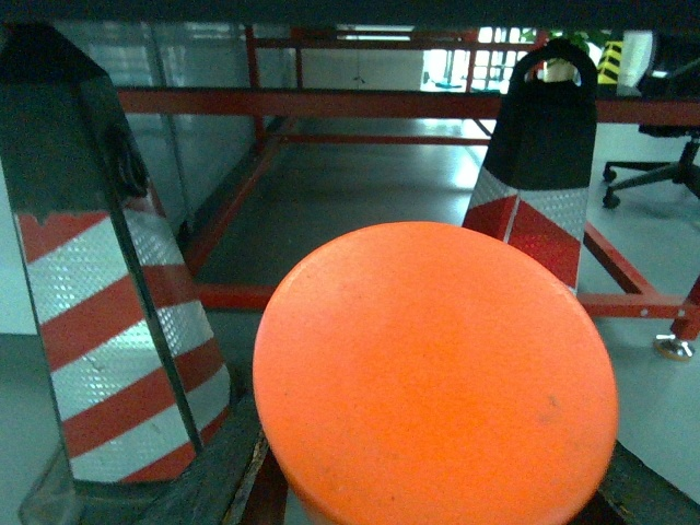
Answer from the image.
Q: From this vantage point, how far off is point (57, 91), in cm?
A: I'd say 42.6 cm.
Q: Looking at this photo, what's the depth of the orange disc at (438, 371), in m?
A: 0.061 m from the camera.
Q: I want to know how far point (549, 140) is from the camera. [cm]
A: 50.3 cm from the camera.
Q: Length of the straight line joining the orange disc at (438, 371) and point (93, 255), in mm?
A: Approximately 528 mm.
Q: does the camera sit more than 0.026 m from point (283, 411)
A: Yep.
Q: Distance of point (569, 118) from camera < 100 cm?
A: Yep.
